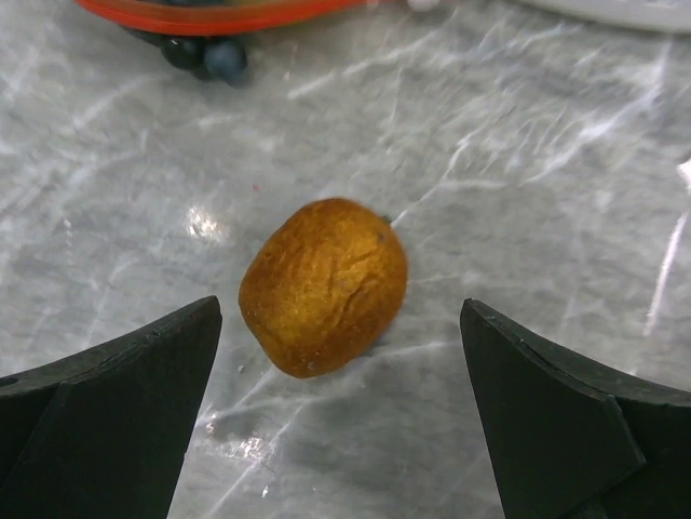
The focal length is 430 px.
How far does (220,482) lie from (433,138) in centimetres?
17.7

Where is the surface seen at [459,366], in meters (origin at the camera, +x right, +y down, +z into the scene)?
(0.045, 0.047, 0.183)

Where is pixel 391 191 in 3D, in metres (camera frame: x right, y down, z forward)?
(0.017, -0.030, 0.196)

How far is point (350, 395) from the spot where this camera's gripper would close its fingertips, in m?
0.050

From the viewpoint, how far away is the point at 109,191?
7.52 inches

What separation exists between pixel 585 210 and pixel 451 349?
9.2 cm

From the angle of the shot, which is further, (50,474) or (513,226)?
(513,226)

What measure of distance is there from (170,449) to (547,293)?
0.161m

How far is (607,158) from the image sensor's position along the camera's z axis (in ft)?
0.664

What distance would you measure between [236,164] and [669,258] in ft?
0.672

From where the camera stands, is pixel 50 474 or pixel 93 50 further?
pixel 93 50

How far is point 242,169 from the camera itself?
0.195m

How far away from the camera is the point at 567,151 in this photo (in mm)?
202

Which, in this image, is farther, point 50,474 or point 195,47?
point 195,47

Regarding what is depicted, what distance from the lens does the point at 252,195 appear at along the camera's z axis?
0.193m

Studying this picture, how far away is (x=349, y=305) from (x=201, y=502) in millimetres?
106

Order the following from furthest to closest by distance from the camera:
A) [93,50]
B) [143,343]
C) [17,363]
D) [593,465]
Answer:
1. [93,50]
2. [17,363]
3. [143,343]
4. [593,465]

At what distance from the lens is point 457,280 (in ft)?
0.622

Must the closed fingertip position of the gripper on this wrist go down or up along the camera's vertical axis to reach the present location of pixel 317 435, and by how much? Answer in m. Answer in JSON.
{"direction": "down", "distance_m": 0.055}

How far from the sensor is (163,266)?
186 millimetres

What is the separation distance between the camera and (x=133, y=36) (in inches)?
8.06

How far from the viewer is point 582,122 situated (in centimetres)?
20.5

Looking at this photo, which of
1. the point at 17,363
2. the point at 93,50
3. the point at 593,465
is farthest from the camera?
the point at 93,50

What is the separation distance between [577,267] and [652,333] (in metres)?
0.044

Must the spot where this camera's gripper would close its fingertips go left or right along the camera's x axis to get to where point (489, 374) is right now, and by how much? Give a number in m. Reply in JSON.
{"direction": "right", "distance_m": 0.044}

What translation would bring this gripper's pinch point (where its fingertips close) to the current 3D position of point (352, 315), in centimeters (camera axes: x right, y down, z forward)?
(0.5, 0.1, -0.6)

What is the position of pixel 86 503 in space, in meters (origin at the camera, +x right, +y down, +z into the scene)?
(-0.051, 0.047, 0.080)
